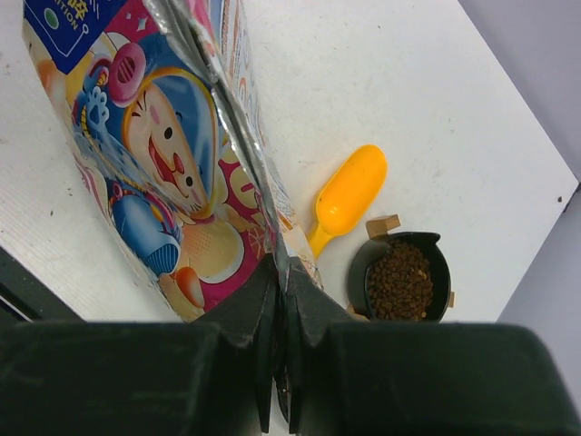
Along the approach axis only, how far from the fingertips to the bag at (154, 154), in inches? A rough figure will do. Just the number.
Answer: 3
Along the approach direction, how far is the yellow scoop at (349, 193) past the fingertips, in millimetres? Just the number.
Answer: 213
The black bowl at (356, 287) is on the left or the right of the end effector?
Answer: right
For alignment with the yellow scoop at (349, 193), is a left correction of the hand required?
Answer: no
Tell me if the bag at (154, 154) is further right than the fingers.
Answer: no
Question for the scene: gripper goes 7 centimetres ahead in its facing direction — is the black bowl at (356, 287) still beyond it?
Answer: yes
